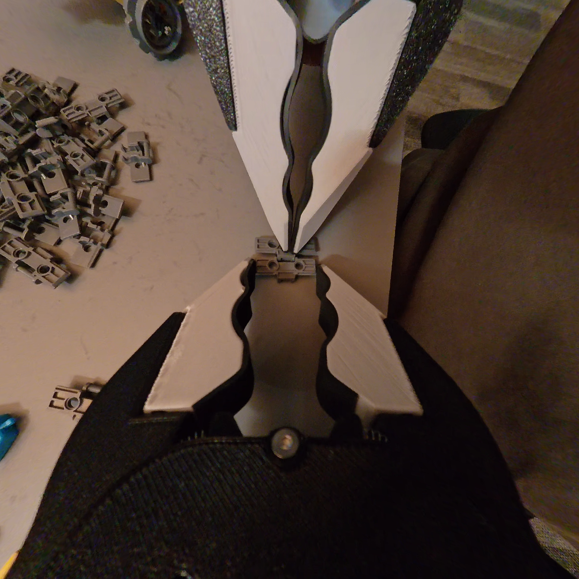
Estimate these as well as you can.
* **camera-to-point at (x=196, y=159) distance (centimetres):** 17
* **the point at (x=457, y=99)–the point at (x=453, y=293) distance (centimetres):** 167
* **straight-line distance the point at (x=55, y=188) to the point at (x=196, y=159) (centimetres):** 8
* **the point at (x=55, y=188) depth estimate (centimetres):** 14
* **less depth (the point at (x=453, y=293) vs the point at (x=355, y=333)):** point at (x=355, y=333)
